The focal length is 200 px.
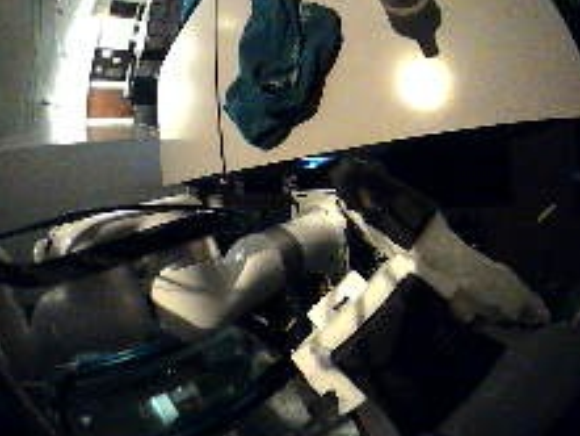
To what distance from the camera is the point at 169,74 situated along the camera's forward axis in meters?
0.804

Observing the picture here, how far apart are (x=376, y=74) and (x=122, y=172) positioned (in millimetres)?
2318

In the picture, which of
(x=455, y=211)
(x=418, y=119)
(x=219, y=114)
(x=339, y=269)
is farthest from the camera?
(x=455, y=211)

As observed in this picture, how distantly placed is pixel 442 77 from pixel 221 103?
558 millimetres

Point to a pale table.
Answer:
(523, 30)

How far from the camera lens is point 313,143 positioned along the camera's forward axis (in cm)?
34.5

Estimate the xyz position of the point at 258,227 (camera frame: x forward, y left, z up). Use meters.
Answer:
(0.586, 0.092, -0.029)

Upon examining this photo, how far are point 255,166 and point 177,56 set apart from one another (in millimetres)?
876

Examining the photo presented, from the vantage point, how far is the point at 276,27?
0.285 m

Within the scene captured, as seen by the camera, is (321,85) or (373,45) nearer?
(373,45)

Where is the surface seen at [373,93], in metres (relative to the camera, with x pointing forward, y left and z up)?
(0.250, -0.131, 0.185)

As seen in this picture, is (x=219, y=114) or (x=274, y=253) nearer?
(x=274, y=253)

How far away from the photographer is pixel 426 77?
7.62 inches

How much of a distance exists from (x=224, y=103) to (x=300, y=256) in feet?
1.591

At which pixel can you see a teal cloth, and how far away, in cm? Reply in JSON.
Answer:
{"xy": [282, 56], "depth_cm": 31.2}

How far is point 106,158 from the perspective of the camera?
1.429 m

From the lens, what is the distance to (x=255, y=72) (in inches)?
13.34

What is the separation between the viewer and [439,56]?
0.170m

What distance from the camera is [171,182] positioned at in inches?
37.32
